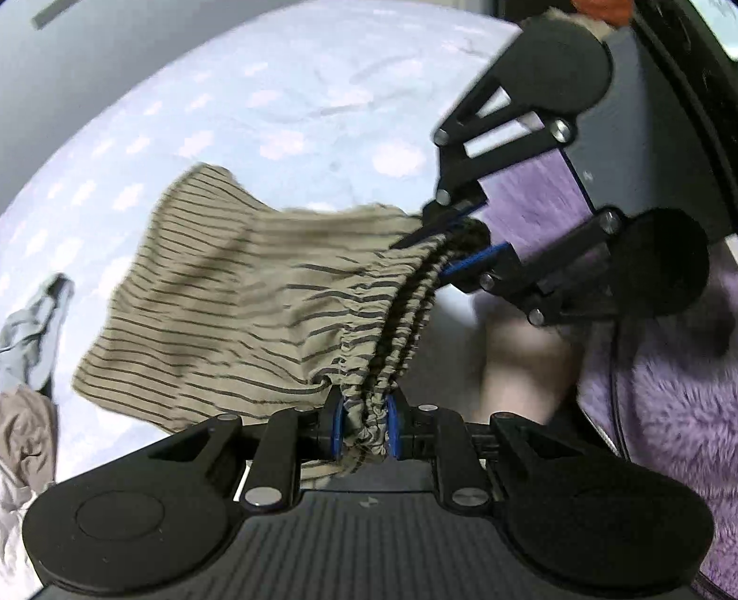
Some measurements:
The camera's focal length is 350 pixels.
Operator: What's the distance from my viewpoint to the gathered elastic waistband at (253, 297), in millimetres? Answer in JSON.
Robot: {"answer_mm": 299}
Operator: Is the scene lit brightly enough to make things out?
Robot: Yes, the scene is bright enough to make things out clearly.
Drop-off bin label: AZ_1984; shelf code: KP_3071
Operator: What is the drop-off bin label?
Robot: The drop-off bin label is AZ_1984.
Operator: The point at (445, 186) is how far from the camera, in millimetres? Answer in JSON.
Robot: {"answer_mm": 146}
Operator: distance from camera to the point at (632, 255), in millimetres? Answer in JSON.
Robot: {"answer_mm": 99}
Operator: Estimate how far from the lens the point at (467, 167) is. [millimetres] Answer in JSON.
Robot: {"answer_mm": 135}
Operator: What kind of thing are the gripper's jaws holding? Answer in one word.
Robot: Clothing
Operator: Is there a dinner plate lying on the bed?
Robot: No, there is no dinner plate on the bed.
